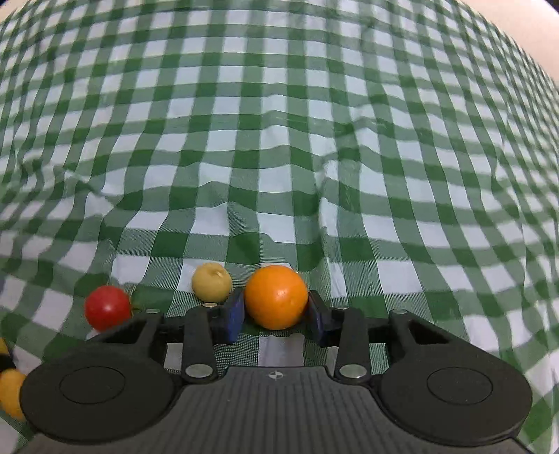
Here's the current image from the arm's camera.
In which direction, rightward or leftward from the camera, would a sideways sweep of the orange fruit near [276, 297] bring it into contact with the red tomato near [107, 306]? leftward
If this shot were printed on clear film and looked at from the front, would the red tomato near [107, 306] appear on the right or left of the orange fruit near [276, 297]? left
